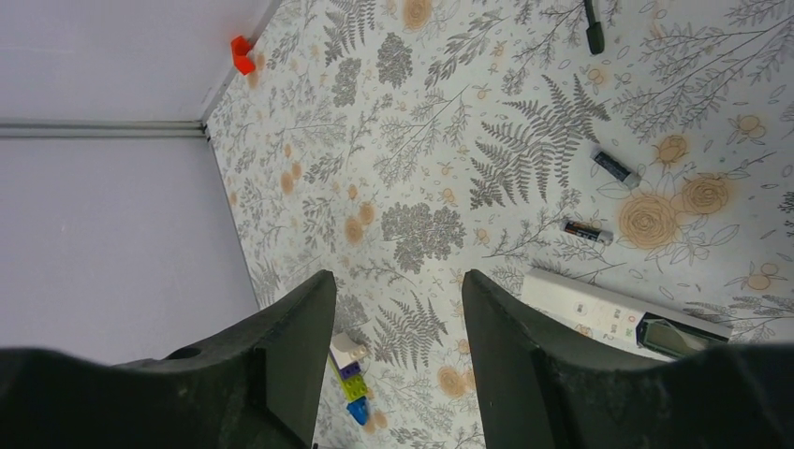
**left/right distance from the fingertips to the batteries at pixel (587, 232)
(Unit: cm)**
Should be 15.7 cm to the right.

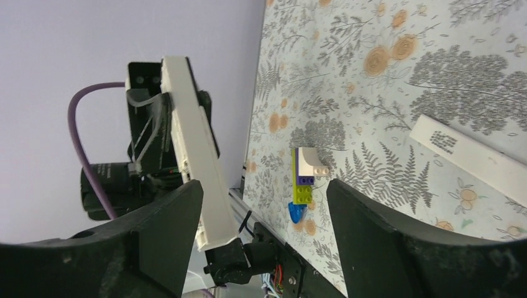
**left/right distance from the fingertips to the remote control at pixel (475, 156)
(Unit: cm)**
Should be 19.7 cm to the right.

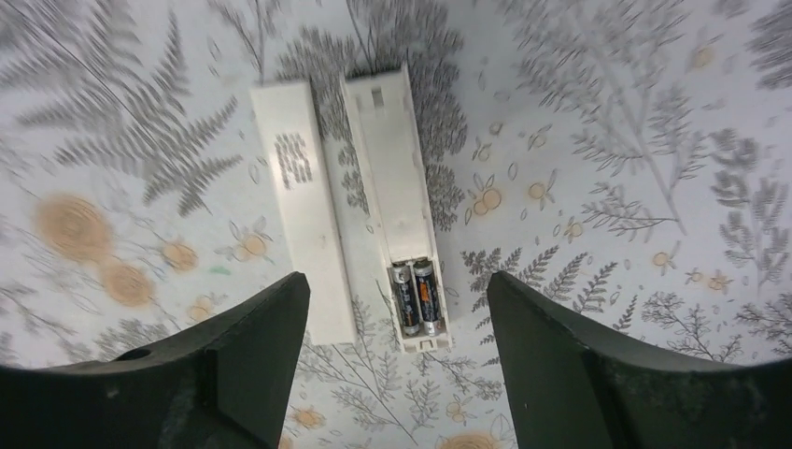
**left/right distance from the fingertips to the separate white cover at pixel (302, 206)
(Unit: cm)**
Should be 5.0 cm to the left.

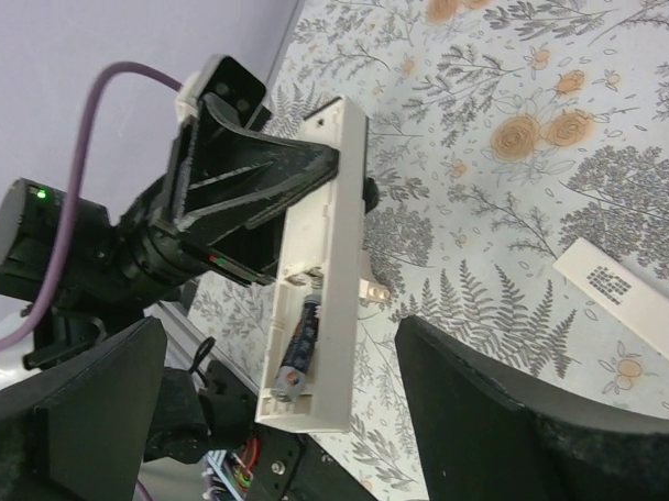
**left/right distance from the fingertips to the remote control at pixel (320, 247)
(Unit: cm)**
Should be 1.6 cm to the right.

